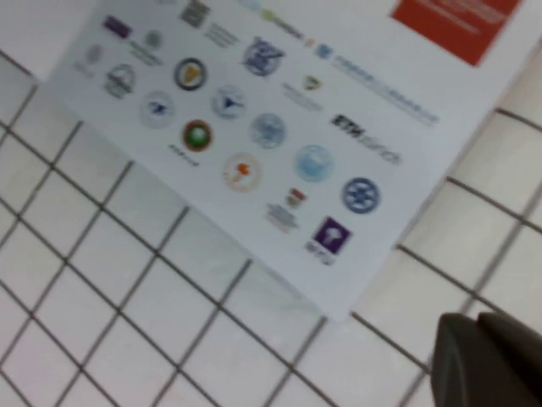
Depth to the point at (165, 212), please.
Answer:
approximately 31.0 cm
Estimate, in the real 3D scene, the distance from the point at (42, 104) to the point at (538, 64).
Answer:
approximately 29.8 cm
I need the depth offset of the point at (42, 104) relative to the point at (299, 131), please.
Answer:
approximately 7.1 cm
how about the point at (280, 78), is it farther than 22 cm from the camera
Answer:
yes
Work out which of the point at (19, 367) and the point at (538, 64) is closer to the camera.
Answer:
the point at (538, 64)
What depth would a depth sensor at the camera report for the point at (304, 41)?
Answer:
approximately 28.3 cm
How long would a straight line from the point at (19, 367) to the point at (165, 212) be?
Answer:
approximately 13.5 cm
